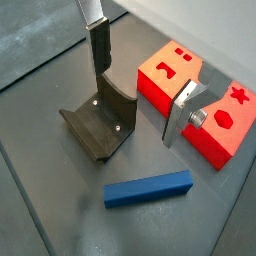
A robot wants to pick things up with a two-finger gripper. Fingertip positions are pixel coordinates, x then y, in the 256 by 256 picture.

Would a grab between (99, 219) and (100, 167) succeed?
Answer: No

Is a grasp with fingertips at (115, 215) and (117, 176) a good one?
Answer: No

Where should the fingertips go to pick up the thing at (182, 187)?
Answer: [[144, 176], [149, 208]]

